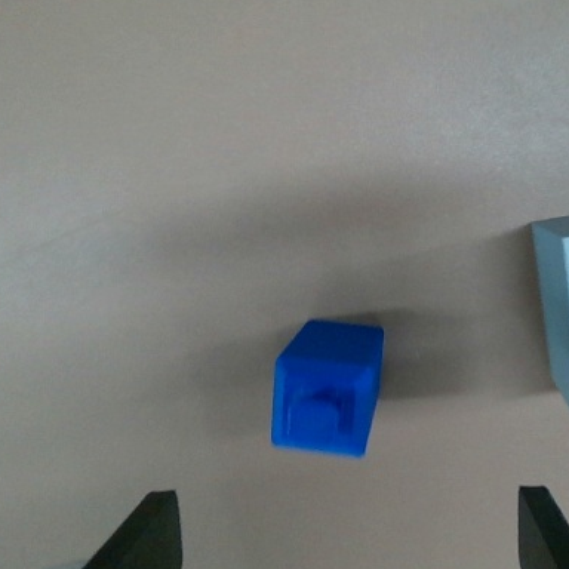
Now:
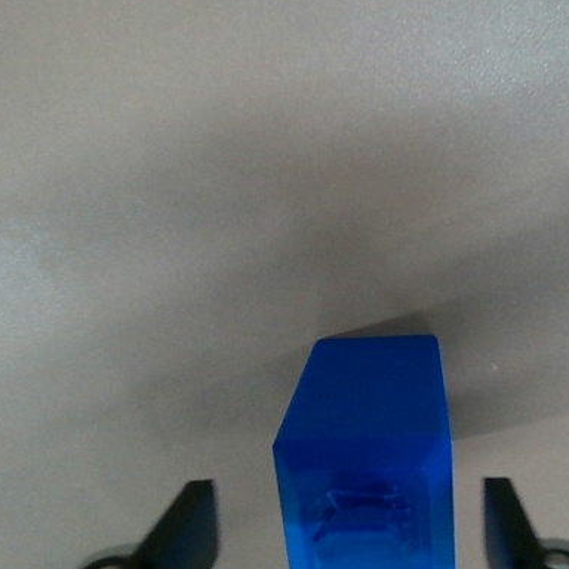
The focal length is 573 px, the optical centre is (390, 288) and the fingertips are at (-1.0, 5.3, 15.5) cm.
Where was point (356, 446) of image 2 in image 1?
[322, 366]
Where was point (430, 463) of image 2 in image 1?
[359, 381]
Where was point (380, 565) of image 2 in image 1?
[322, 425]
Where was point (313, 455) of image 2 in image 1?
[297, 368]
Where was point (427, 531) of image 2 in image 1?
[351, 422]
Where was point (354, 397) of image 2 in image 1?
[326, 347]
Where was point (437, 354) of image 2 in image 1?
[382, 337]
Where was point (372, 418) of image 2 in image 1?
[333, 356]
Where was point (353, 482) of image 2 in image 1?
[316, 385]
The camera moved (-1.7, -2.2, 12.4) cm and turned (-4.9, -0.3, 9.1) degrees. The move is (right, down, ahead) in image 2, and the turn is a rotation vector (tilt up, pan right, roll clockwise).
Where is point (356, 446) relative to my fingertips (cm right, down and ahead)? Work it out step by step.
Same point in image 1: (322, 366)
Lens distortion: small
With the camera's turn undone = (322, 366) rotated by (4.9, 0.3, -9.1) degrees = (335, 326)
Parallax in y = 326 - 446 = -120 px
Pixels from centre = 326 - 288 = 38 px
Depth = (focal length · move down - pixels from centre · move ahead) / parallax = (573 · (-2.2) - 38 · 12.4) / (-120) = (-1260.6 - 471.2) / (-120) = -1731.8 / (-120) = 14.4 cm
Right of the camera = (x - centre x) · depth / focal length = (356 - 390) · 14.4 / 573 = -0.9 cm
Down from the camera = (y - centre y) · depth / focal length = (446 - 288) · 14.4 / 573 = 4.0 cm
From the fingertips = (right, down, depth) - fingertips = (-0.9, 4.0, 14.4) - (-1.0, 5.3, 15.5) = (0.1, -1.3, -1.1) cm
Between the fingers? maybe
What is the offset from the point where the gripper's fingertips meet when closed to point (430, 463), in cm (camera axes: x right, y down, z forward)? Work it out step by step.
Same point in image 1: (359, 381)
Lens distortion: small
With the camera's turn undone = (359, 381) rotated by (4.9, 0.3, -9.1) degrees = (373, 335)
Parallax in y = 335 - 463 = -128 px
Pixels from centre = 335 - 288 = 47 px
Depth = (focal length · move down - pixels from centre · move ahead) / parallax = (573 · (-2.2) - 47 · 12.4) / (-128) = (-1260.6 - 582.8) / (-128) = -1843.4 / (-128) = 14.4 cm
Right of the camera = (x - centre x) · depth / focal length = (430 - 390) · 14.4 / 573 = 1.0 cm
Down from the camera = (y - centre y) · depth / focal length = (463 - 288) · 14.4 / 573 = 4.4 cm
From the fingertips = (right, down, depth) - fingertips = (1.0, 4.4, 14.4) - (-1.0, 5.3, 15.5) = (2.0, -0.9, -1.1) cm
Between the fingers? maybe
